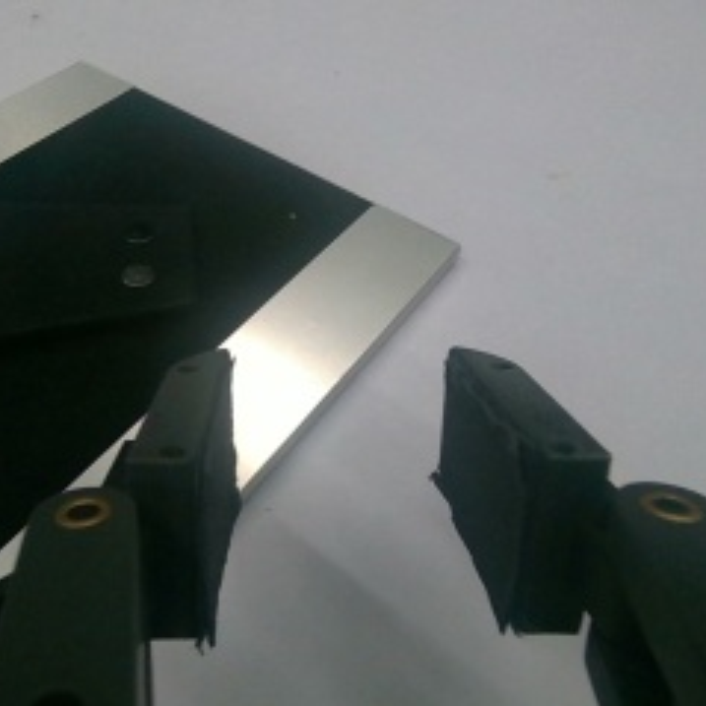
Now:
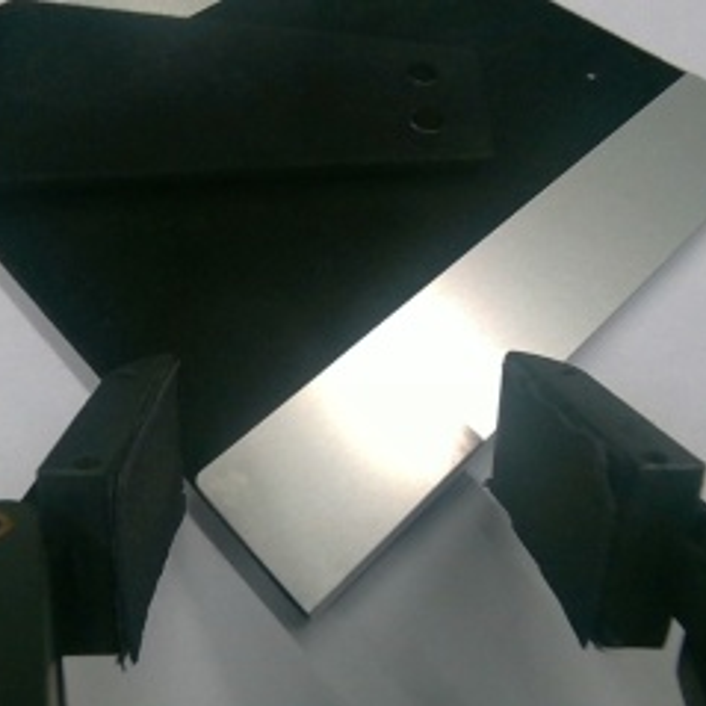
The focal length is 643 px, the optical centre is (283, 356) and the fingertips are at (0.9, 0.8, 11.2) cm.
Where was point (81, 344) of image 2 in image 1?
out of view
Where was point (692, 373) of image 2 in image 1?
[375, 467]
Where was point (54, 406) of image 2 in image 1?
out of view
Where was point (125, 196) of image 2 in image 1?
out of view
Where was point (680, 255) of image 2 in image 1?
[369, 363]
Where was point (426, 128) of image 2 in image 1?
[137, 283]
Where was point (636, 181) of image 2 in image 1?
[327, 305]
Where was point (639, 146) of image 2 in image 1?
[330, 274]
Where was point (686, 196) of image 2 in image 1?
[369, 313]
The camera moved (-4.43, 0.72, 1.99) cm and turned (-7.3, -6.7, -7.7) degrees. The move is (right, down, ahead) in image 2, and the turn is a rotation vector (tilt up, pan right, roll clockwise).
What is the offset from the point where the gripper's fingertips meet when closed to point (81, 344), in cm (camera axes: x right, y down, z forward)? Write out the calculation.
Same point in image 1: out of view, so can't triangulate
Depth ≈ 11.8 cm
Right of the camera = (x − centre x) × depth / focal length = (81 − 283) × 11.8 / 643 = -3.7 cm
Down from the camera = (y − centre y) × depth / focal length = (344 − 356) × 11.8 / 643 = -0.2 cm
From the fingertips = (right, down, depth) − fingertips = (-3.7, -0.2, 11.8) − (0.9, 0.8, 11.2) = (-4.6, -1.0, 0.6) cm
Would closing now pinch that exact spot? maybe
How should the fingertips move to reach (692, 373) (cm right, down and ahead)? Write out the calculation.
Same point in image 1: (375, 467)
Lens distortion: small
Without the rotation = (375, 467) rotated by (7.3, 6.7, 7.7) degrees = (441, 402)
Disparity in x = 441 − 692 = -251 px
Pixels from centre = 441 − 283 = 158 px
Depth = (focal length × move right − pixels from centre × move ahead) / disparity = (643 × (-4.43) − 158 × 1.99) / (-251) = (-2848.49 − 314.42) / (-251) = -3162.91 / (-251) = 12.6 cm
Right of the camera = (x − centre x) × depth / focal length = (692 − 283) × 12.6 / 643 = 8.0 cm
Down from the camera = (y − centre y) × depth / focal length = (373 − 356) × 12.6 / 643 = 0.3 cm
From the fingertips = (right, down, depth) − fingertips = (8.0, 0.3, 12.6) − (0.9, 0.8, 11.2) = (7.1, -0.5, 1.4) cm
Would closing now pinch that exact spot? no
